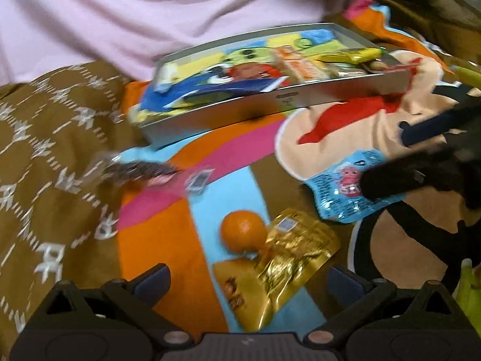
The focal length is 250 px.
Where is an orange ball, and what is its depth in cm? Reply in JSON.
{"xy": [242, 230], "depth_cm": 17.4}
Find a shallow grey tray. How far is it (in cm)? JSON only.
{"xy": [161, 132], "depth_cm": 26.3}
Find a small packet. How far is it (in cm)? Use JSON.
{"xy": [340, 201], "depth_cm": 20.5}
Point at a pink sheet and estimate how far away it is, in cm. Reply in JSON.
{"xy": [93, 31], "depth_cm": 30.8}
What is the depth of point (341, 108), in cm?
25.4
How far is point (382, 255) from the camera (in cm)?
16.5
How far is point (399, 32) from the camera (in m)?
0.307
